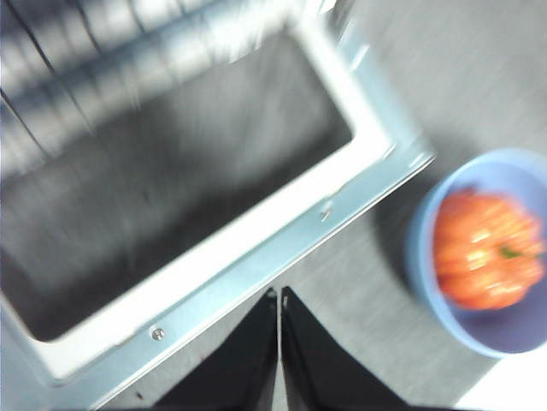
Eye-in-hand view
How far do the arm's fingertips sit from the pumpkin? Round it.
Approx. 19 centimetres.

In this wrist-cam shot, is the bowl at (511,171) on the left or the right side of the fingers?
Right.

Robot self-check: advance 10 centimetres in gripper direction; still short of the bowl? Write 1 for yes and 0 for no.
1

